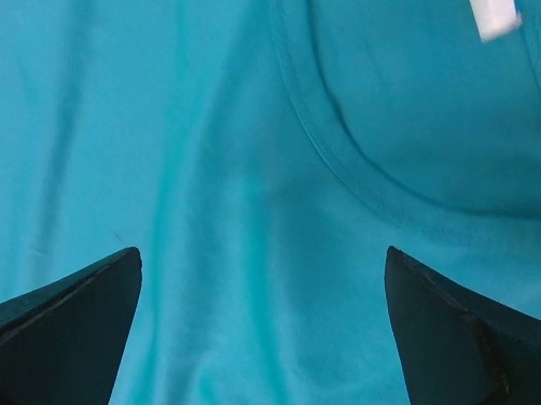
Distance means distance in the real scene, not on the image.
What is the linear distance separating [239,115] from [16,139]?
0.432 ft

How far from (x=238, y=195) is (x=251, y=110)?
4.0 centimetres

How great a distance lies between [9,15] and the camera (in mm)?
200

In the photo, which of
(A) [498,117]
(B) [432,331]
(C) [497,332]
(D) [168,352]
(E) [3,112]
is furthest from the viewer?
(D) [168,352]

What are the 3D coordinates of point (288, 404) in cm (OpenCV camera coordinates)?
(1.0, 11.5, 24.0)

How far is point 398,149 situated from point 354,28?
4.9cm

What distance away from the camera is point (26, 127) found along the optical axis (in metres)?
0.22

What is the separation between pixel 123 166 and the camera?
21.3 centimetres

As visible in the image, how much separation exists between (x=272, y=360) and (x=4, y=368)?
0.17m

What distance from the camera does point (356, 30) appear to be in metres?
0.15

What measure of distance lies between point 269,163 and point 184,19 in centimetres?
6.9

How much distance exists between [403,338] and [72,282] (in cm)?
9.4

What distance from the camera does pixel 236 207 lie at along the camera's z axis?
200 mm

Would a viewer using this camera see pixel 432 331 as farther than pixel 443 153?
No

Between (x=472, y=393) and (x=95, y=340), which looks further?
(x=95, y=340)

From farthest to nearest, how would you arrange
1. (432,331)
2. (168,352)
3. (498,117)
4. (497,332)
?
(168,352), (498,117), (432,331), (497,332)

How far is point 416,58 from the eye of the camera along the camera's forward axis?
152mm

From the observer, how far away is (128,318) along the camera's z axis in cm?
13.7

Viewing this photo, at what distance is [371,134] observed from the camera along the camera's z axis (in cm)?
16.8

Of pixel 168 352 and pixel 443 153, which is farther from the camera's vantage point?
pixel 168 352

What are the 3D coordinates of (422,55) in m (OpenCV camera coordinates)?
(0.055, -0.053, 0.152)

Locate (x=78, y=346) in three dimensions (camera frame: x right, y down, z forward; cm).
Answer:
(-4.7, 3.5, 10.3)

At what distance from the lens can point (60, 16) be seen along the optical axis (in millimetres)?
192
